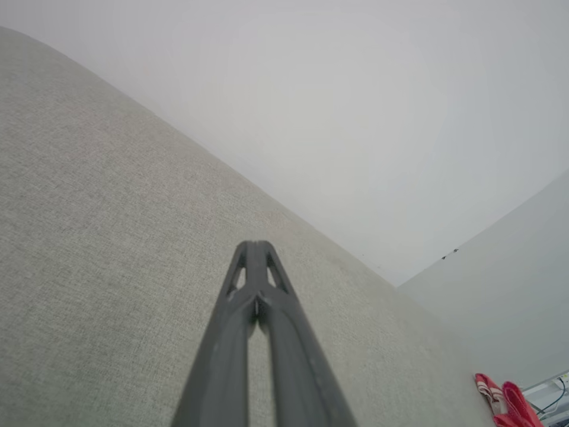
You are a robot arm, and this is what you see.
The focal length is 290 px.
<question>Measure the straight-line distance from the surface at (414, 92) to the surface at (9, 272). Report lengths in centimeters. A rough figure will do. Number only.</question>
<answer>68</answer>
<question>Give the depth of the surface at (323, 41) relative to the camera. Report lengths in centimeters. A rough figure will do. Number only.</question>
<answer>54</answer>
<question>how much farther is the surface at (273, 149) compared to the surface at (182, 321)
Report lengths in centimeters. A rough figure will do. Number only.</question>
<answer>44</answer>
